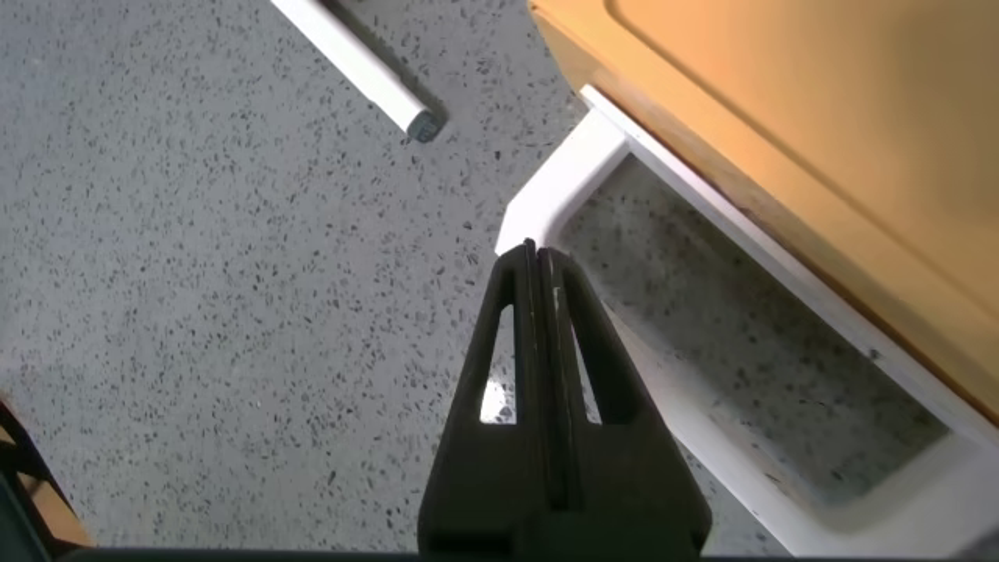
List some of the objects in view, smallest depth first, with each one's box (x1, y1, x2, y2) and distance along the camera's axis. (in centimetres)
1. orange wooden cabinet: [531, 0, 999, 422]; 10.2 cm
2. white marker: [272, 0, 440, 142]; 21.9 cm

